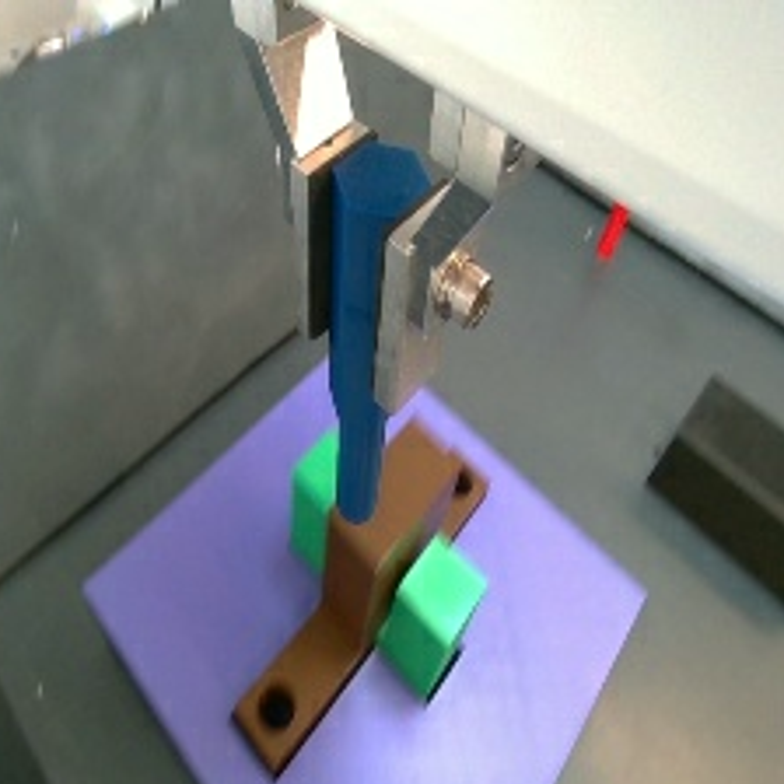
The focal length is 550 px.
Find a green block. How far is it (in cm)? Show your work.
Location: (435, 603)
Opposite edges: (397, 601), (464, 631)
Apparent size = sqrt((464 - 397)**2 + (631 - 601)**2) = 73 px
Physical size ~ 3.2 cm
Distance from the camera = focal length * physical size / apparent size = 550 * 3.2 / 73 = 24.1 cm
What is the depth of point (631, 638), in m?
0.366
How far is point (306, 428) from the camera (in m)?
0.364
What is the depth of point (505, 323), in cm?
50.5
